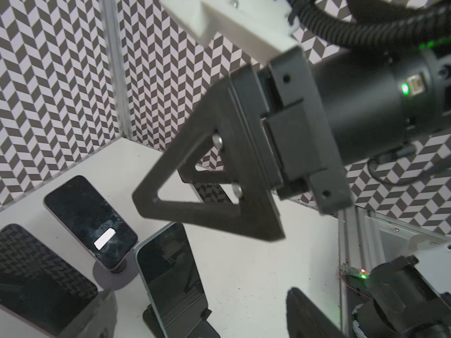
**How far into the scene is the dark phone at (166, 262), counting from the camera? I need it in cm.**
Close to 26.7 centimeters.

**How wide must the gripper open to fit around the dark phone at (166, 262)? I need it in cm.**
Something like 7.4 centimeters.

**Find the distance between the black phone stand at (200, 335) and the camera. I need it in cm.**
I'd say 33.2 centimeters.

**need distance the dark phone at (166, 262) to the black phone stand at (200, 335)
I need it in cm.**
About 15.0 centimeters apart.

